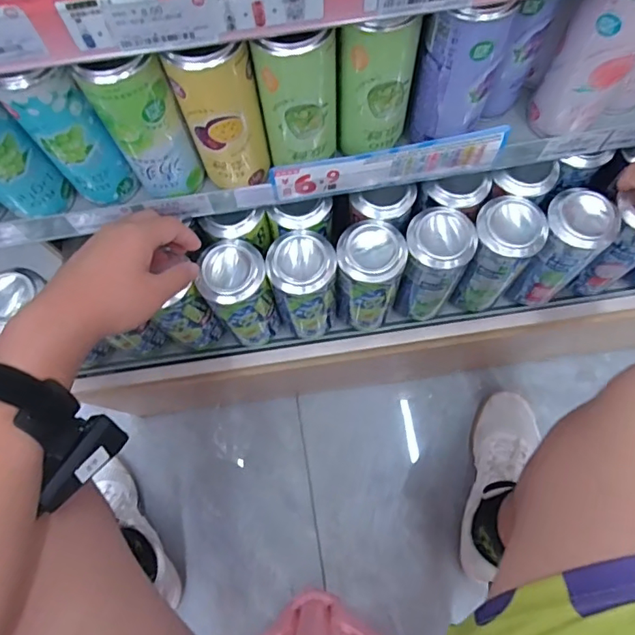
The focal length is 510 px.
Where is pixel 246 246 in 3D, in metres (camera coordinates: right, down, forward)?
(-0.067, -0.067, 0.484)

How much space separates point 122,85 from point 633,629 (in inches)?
17.95

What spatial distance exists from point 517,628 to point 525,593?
2.3cm

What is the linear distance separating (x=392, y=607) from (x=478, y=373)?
0.403 meters

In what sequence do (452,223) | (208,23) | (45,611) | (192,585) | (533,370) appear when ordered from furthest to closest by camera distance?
(533,370), (192,585), (452,223), (45,611), (208,23)

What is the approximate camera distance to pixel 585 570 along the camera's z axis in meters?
0.339

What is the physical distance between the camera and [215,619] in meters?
0.830

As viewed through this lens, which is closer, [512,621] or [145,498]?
[512,621]

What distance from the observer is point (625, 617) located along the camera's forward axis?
30.4cm

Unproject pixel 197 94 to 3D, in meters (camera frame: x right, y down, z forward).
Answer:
(-0.083, -0.154, 0.356)

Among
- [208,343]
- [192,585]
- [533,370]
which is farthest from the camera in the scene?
[533,370]

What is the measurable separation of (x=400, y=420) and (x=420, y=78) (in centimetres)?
60.2

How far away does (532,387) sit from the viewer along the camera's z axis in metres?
0.886

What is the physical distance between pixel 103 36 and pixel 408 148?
24.2 centimetres

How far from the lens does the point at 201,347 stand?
23.88 inches

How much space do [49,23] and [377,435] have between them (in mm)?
738

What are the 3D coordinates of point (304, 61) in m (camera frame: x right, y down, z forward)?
(-0.008, -0.171, 0.342)

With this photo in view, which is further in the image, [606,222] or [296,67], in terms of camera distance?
[606,222]

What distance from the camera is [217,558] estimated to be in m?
0.852

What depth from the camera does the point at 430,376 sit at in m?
0.893

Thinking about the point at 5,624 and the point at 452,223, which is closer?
the point at 5,624

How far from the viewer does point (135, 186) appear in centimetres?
46.0

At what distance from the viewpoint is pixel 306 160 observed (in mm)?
421
